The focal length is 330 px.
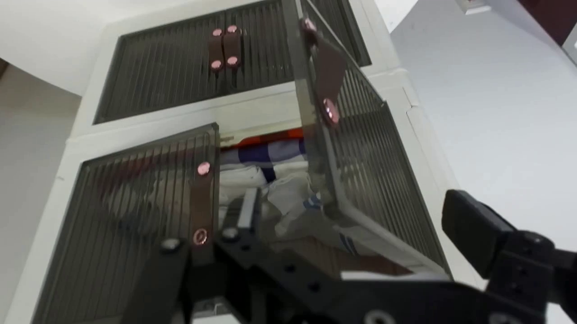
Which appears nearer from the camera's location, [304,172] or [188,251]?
[188,251]

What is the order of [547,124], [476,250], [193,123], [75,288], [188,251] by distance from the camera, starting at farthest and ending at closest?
1. [547,124]
2. [193,123]
3. [75,288]
4. [476,250]
5. [188,251]

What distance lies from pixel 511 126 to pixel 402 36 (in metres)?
0.378

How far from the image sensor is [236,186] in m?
0.495

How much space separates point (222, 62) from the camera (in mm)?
480

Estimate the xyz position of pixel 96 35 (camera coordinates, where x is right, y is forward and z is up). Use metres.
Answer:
(-0.354, 0.610, 0.234)

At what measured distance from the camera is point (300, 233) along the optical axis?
498 millimetres

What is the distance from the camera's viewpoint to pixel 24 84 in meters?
1.164

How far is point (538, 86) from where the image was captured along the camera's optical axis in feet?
2.482

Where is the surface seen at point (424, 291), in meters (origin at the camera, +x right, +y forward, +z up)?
(0.038, 0.092, -0.036)

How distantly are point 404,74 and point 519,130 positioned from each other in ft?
1.575

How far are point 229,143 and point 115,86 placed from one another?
23.7cm

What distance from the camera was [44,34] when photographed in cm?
59.4

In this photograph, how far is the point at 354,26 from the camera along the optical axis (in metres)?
0.459

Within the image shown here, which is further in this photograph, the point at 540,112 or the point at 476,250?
the point at 540,112

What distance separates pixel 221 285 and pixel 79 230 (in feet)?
1.045

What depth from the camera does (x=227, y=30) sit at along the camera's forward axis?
1.698 feet
